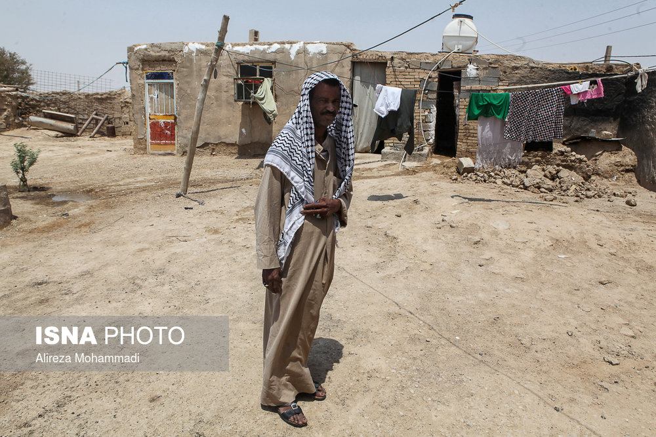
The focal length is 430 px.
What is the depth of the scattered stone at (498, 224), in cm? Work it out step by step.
Opposite edges: (490, 224), (509, 224)
Physical span ≈ 25.7 cm
Span in the image = 509 − 490 = 19 px
Distance from the camera = focal length × physical span / span in the image = 430 × 25.7 / 19 = 581.6 cm
